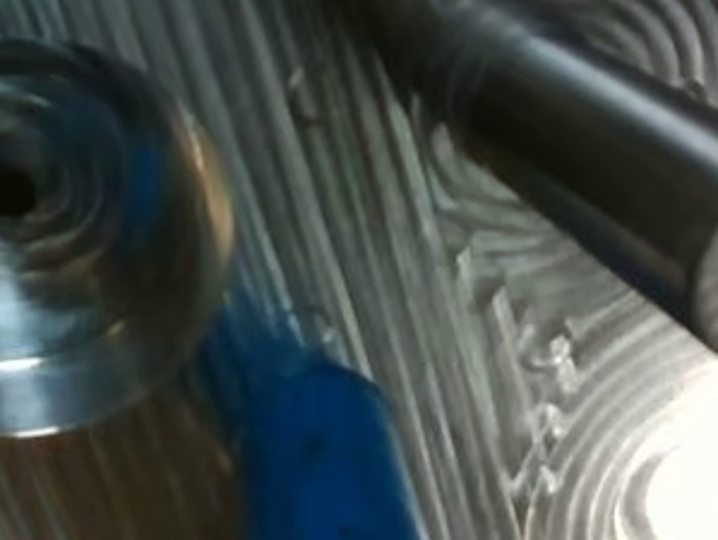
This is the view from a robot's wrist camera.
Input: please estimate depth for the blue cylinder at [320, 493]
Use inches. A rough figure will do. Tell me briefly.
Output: The z-distance from the camera to the blue cylinder at [320, 493] is 5in.
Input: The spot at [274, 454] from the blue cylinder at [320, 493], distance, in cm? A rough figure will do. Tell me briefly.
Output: The straight-line distance between the spot at [274, 454] and the blue cylinder at [320, 493] is 1cm.
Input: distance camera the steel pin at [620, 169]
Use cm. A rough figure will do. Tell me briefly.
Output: From the lens, the steel pin at [620, 169] is about 12cm away.
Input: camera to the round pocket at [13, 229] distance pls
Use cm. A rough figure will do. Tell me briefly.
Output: The z-distance from the camera to the round pocket at [13, 229] is 14cm.
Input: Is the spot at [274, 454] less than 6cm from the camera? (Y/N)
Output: N
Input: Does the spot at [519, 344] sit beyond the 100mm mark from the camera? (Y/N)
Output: Y
